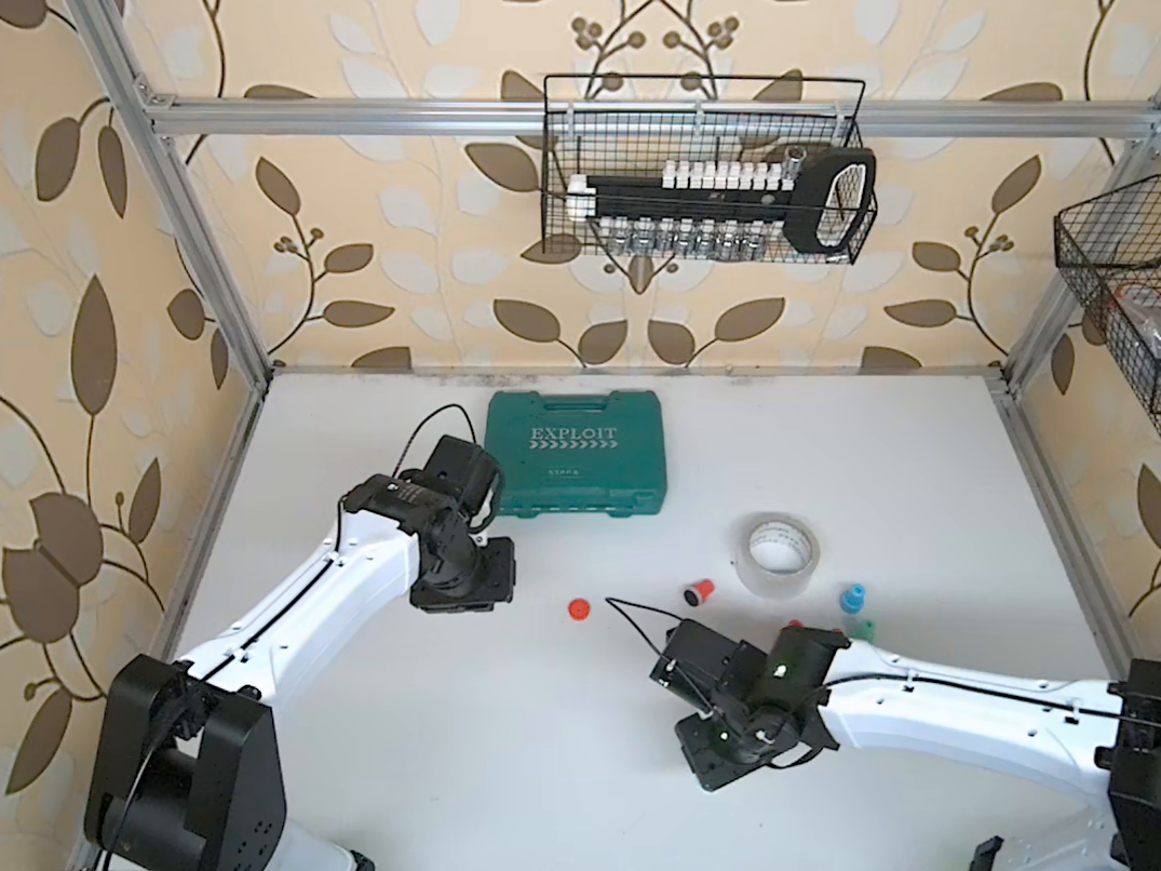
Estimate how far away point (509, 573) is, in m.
0.770
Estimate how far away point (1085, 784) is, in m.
0.449
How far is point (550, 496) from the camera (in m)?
1.030
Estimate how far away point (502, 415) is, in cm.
112.0
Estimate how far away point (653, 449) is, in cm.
110.2
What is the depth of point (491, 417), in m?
1.118
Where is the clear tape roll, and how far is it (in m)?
(779, 555), 1.016 m
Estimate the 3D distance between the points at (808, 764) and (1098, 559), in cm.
65.3
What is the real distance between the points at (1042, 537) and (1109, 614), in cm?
12.2
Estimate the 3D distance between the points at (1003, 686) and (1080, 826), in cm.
14.5
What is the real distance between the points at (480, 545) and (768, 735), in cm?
33.6
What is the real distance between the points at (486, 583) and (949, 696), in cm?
41.9
